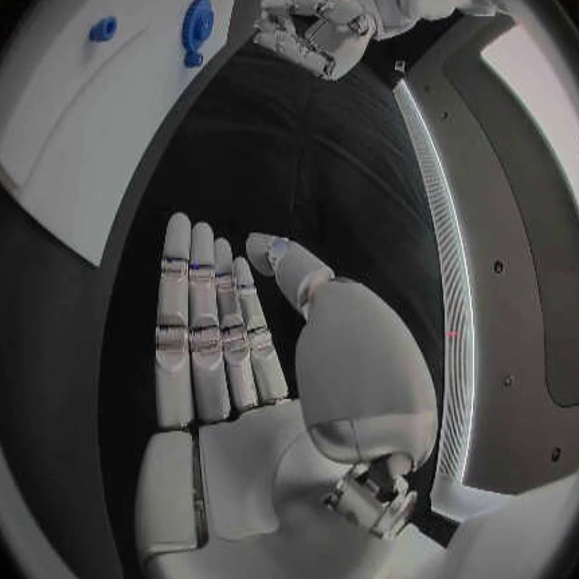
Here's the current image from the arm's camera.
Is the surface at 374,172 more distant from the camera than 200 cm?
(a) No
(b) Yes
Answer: a
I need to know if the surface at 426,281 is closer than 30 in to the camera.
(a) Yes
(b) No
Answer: b
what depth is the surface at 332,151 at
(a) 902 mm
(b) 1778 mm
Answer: a
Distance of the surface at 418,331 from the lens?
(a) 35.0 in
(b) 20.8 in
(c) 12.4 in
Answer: a
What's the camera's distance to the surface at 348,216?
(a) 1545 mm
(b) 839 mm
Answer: b
